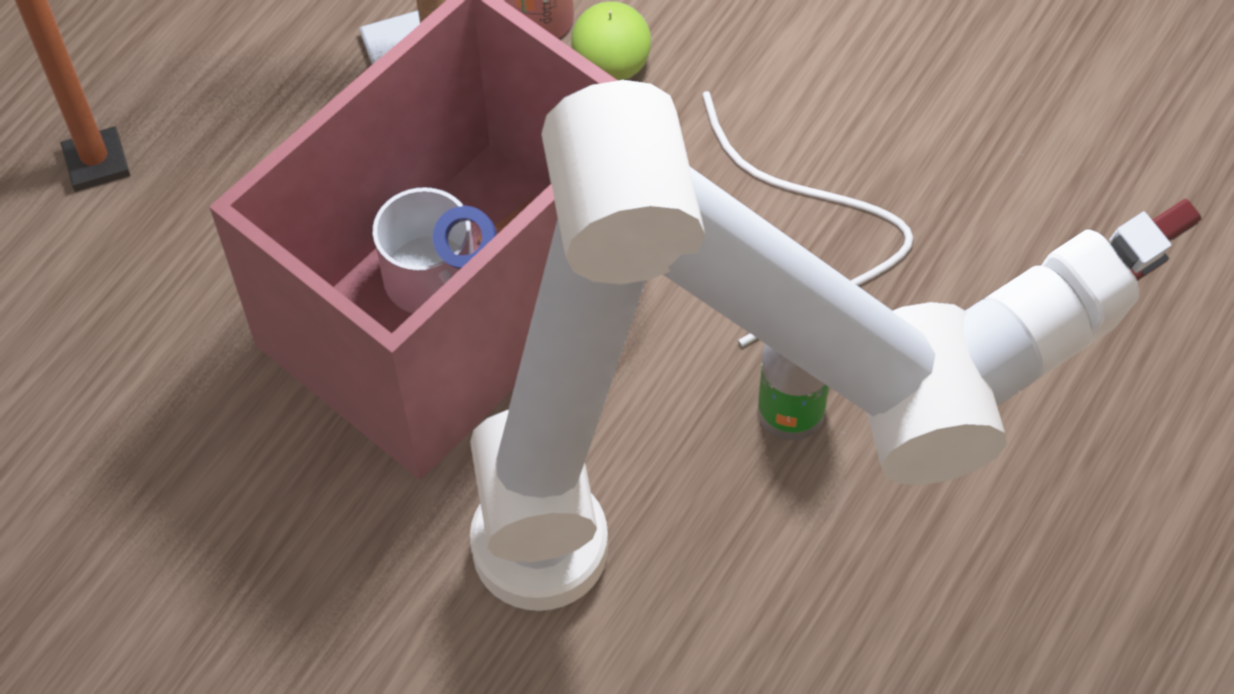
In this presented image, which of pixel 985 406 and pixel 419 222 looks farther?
pixel 419 222

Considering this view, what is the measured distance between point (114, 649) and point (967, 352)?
74.9 centimetres

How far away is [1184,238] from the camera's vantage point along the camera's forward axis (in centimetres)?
186.5

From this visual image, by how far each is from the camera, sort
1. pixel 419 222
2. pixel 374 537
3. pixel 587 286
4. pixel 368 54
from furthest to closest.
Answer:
1. pixel 368 54
2. pixel 419 222
3. pixel 374 537
4. pixel 587 286

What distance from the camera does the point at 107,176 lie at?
74.82 inches

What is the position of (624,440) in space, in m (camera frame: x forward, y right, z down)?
(1.773, 0.006, 0.079)

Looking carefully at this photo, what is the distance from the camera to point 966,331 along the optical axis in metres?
1.39

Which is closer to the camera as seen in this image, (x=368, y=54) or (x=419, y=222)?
(x=419, y=222)

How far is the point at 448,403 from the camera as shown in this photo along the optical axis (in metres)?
1.71

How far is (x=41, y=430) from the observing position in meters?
1.78

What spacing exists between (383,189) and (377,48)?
209 millimetres

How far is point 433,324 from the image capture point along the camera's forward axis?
159.3cm

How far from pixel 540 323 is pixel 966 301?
57.1 cm

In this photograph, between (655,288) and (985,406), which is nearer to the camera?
(985,406)

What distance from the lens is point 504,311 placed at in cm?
168.6

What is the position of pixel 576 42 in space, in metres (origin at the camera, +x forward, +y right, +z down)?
(1.920, -0.037, -0.280)

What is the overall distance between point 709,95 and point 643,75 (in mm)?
68

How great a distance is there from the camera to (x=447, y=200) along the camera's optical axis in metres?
1.81

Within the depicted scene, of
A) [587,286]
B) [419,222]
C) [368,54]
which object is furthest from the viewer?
[368,54]

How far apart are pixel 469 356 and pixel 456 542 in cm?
16.2

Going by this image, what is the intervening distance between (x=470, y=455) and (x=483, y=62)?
13.44 inches

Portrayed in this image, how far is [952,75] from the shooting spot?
1957 millimetres

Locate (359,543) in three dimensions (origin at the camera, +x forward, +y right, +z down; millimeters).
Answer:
(1729, -214, 163)
